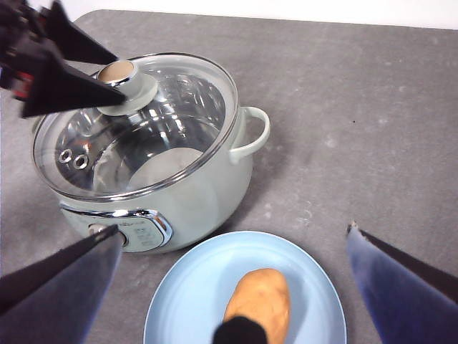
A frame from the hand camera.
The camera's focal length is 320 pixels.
From the camera's own point of view, is the lid toward its right or left? left
Would the test x < width / 2 evaluate to true for the lid? yes
